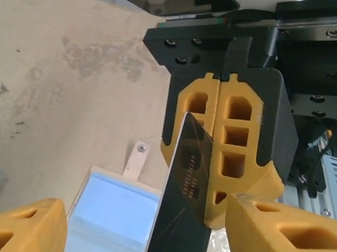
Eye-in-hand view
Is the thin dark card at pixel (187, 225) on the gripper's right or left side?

Right, judging by the image.

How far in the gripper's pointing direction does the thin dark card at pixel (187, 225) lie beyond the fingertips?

The thin dark card at pixel (187, 225) is 0.5 inches ahead.

